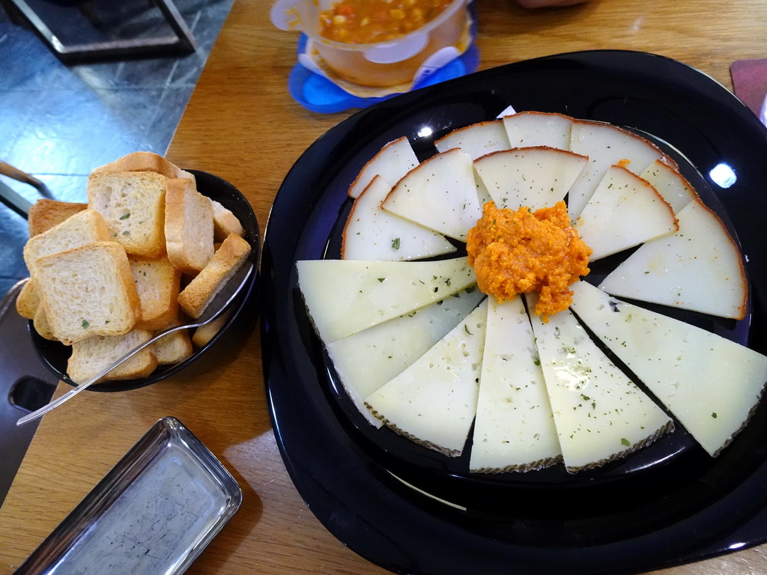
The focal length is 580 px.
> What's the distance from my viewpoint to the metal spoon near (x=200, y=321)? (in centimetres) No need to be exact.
31 cm
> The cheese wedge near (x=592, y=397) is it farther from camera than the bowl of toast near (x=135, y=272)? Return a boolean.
false
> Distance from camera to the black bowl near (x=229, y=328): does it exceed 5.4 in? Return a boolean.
true
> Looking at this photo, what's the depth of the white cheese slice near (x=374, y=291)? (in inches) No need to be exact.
12 in
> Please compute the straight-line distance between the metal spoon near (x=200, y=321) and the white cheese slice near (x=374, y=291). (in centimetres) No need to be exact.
10 cm
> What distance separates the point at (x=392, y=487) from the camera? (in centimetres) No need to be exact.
29 cm
